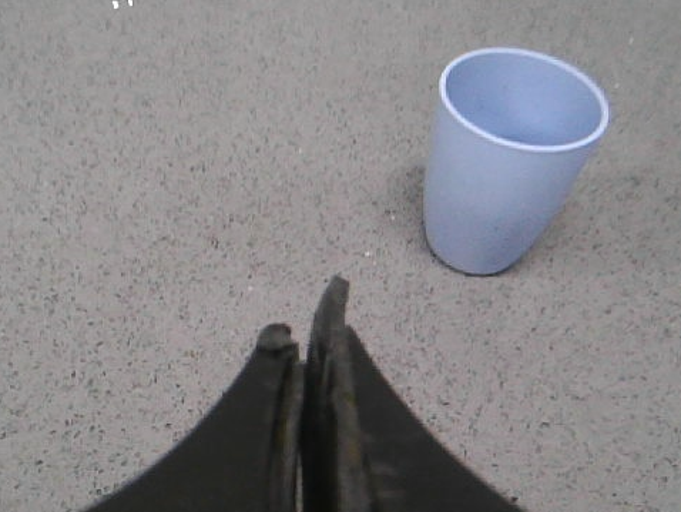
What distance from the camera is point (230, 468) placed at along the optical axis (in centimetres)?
7.5

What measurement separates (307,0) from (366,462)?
550 millimetres

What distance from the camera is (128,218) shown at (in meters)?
0.397

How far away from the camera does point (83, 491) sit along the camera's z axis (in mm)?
297

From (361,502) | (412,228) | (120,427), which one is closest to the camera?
(361,502)

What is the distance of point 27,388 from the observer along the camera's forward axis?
0.324 m

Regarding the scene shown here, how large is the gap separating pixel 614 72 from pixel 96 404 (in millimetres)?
441

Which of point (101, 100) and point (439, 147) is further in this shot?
point (101, 100)

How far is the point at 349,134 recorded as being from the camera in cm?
46.4

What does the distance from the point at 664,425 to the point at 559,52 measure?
32.0 cm

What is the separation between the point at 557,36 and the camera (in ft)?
1.862

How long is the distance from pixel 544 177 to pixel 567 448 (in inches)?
4.89

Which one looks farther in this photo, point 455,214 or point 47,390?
point 455,214

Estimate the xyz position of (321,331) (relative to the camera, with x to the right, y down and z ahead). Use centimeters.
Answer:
(-0.3, 1.3, 11.9)

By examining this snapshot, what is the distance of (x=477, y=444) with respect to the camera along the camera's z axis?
0.328 metres

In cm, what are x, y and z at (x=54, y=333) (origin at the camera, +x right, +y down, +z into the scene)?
(-14.1, 3.8, 34.5)

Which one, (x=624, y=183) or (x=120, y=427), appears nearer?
(x=120, y=427)

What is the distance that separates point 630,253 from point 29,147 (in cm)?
36.8

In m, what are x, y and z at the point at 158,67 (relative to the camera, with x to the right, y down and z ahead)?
(-0.131, -0.136, 0.495)

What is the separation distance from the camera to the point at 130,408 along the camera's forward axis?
32.2cm

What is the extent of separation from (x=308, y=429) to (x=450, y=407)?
24.5 cm

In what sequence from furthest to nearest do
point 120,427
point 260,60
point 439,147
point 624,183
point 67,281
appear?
point 260,60, point 624,183, point 67,281, point 439,147, point 120,427

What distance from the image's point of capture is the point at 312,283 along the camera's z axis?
379mm
